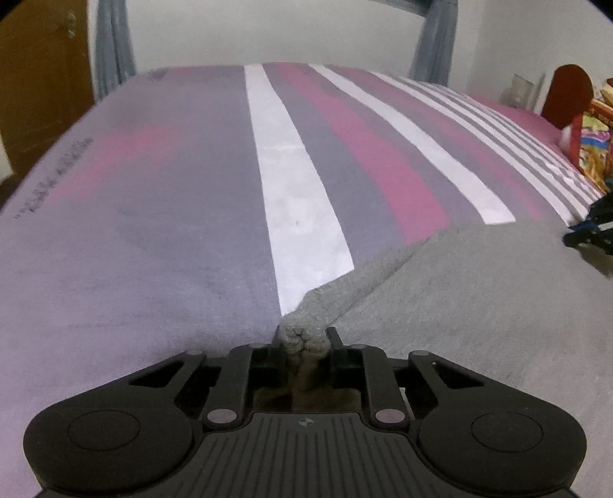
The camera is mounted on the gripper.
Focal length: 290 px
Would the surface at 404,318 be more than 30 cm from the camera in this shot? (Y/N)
N
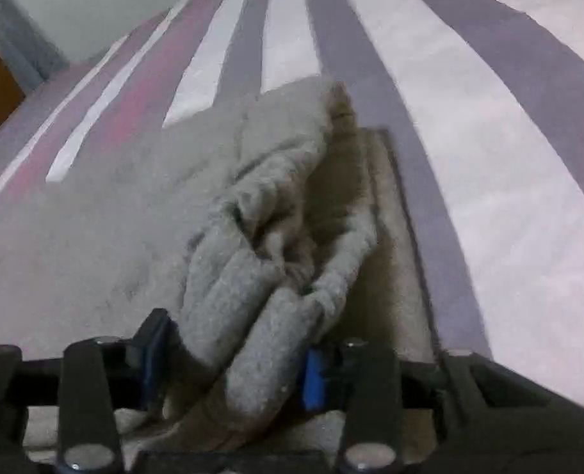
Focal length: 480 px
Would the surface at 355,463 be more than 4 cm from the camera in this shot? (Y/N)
Y
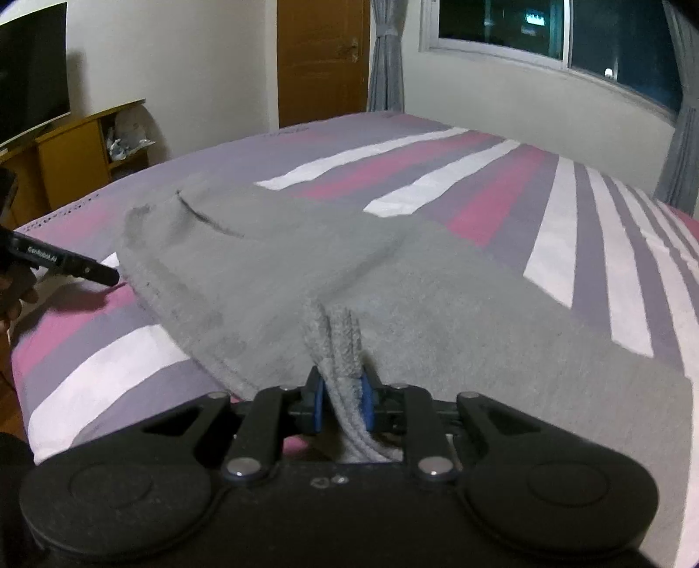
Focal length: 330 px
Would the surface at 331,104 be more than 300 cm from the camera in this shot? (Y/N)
N
